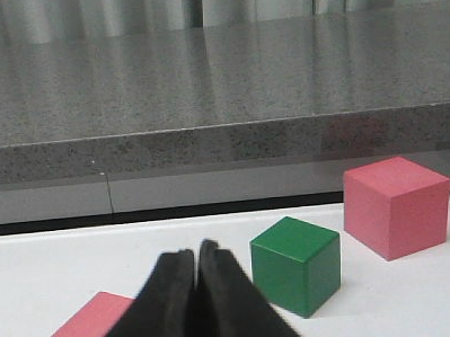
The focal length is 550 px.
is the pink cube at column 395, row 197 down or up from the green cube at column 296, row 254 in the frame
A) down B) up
B
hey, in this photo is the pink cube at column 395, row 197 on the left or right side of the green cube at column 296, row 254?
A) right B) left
A
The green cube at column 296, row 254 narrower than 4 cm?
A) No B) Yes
A
